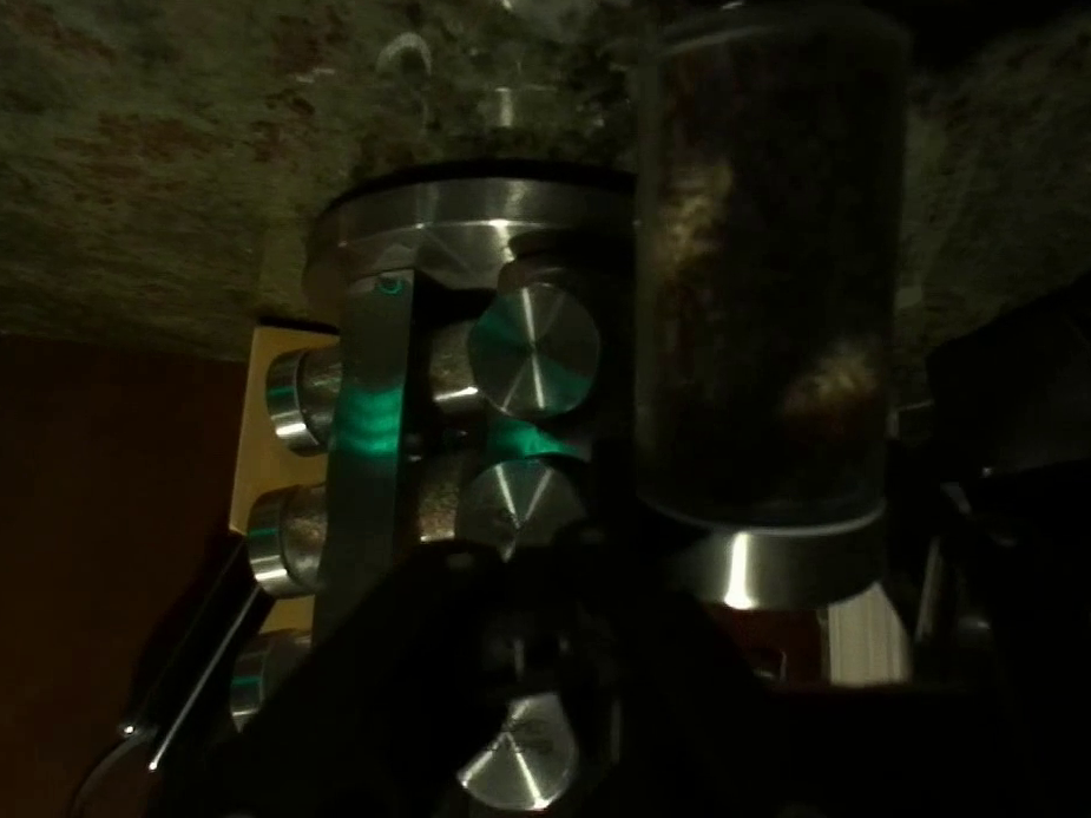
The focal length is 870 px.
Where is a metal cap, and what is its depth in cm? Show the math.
Location: (537, 341)
Endpoints: (473, 373), (598, 331)
Size in the image = sqrt((598 - 473)^2 + (373 - 331)^2) = 132 px
Actual size ≈ 4.4 cm
Depth = focal length * actual size / size in the image = 870 * 4.4 / 132 = 29.0 cm
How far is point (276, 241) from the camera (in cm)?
37.2
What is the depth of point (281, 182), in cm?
32.1
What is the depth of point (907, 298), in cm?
41.0
